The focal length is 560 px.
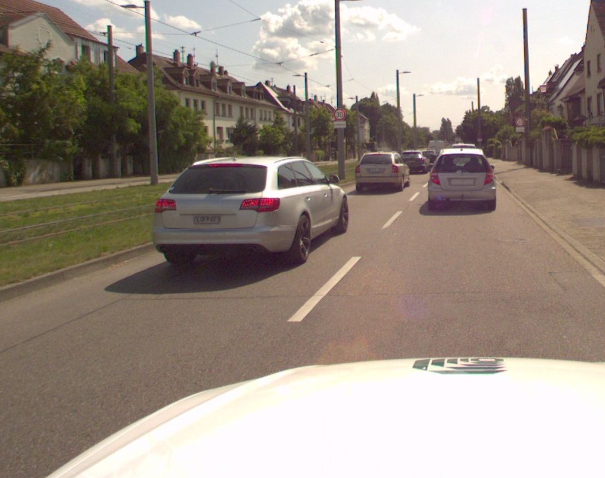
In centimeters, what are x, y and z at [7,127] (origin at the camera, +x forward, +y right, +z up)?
(3718, -1627, 668)

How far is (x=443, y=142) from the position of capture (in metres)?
61.4

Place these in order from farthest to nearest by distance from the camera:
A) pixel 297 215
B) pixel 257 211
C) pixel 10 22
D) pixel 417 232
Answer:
1. pixel 10 22
2. pixel 417 232
3. pixel 297 215
4. pixel 257 211

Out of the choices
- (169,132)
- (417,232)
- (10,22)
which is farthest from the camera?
(169,132)

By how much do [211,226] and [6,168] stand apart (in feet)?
106

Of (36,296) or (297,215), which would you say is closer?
(36,296)

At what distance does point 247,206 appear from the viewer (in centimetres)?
696

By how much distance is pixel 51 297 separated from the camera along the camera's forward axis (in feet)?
23.2

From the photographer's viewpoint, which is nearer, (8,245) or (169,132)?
(8,245)

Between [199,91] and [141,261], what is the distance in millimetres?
59306

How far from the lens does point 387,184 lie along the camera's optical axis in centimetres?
1929

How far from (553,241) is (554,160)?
820 inches

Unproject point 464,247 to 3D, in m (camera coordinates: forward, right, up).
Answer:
(8.46, 2.54, -0.16)

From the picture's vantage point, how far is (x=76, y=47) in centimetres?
4805

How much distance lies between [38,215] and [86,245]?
8.30 meters

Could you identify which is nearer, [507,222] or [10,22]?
[507,222]

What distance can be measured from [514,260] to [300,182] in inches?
134

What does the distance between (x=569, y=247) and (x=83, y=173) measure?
126 feet

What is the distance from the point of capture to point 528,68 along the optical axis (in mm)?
34643

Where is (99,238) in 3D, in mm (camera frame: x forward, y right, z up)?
(10584, -3164, 89)

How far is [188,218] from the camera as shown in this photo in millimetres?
7217

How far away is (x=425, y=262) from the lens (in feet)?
24.5

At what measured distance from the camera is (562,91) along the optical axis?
4872 centimetres
